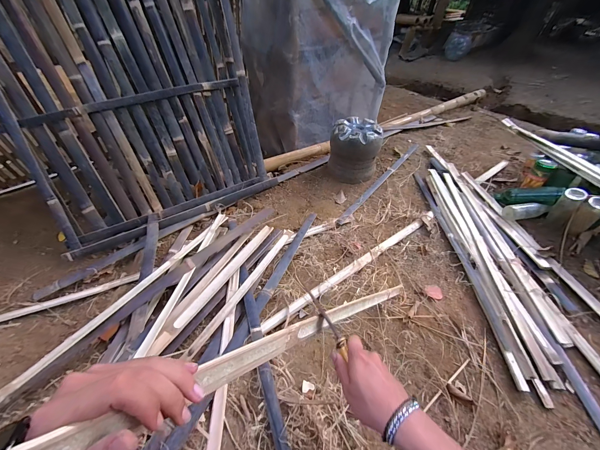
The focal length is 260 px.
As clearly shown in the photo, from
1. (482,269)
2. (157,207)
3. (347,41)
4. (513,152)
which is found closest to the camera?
(482,269)

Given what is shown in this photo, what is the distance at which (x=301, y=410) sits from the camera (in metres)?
0.59

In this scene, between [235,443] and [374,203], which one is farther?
[374,203]

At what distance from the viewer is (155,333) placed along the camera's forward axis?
0.69 m

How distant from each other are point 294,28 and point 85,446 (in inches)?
56.85

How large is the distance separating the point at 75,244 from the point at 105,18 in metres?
0.81

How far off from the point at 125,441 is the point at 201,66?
3.911 ft

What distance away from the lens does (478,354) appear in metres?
0.72

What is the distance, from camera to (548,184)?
41.13 inches

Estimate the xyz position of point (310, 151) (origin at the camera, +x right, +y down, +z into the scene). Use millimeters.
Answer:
(62, -419, 1465)

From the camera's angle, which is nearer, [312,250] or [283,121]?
[312,250]

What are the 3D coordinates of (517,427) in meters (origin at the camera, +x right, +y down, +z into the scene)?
(0.516, 0.482, 0.608)

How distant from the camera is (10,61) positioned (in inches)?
32.76

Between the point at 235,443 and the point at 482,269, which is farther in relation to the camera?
the point at 482,269

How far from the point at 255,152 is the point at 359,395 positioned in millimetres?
1046

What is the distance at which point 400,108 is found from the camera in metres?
2.25

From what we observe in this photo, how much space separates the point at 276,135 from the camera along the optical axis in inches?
63.39

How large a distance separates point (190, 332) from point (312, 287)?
39.4cm

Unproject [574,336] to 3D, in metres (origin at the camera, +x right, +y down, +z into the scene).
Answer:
(0.790, 0.322, 0.736)

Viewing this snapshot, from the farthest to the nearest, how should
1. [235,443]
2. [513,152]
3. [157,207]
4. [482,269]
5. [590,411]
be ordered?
1. [513,152]
2. [157,207]
3. [482,269]
4. [590,411]
5. [235,443]

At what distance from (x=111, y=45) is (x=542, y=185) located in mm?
1734

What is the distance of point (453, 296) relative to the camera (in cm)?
84.5

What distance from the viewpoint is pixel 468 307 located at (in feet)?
2.68
